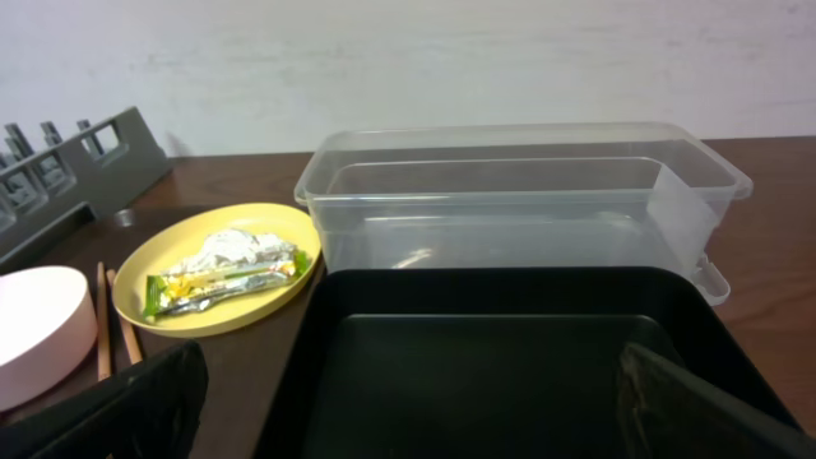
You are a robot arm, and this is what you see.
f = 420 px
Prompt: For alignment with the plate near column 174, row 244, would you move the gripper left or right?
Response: Left.

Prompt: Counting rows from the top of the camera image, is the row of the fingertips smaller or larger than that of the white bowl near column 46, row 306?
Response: Larger.

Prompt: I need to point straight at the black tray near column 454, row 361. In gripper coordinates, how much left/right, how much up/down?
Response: 0.035 m right, 0.137 m down.

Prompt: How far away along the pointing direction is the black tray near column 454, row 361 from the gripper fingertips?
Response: ~0.156 m.

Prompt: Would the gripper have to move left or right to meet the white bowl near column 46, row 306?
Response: Left.

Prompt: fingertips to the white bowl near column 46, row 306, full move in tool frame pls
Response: 0.295 m left, 0.128 m down, 0.205 m forward.

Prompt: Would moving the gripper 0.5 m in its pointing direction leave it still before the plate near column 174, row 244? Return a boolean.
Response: False

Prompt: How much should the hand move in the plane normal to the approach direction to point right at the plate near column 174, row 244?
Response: 0.240 m left, 0.121 m down.

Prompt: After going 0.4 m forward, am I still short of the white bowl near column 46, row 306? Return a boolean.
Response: False

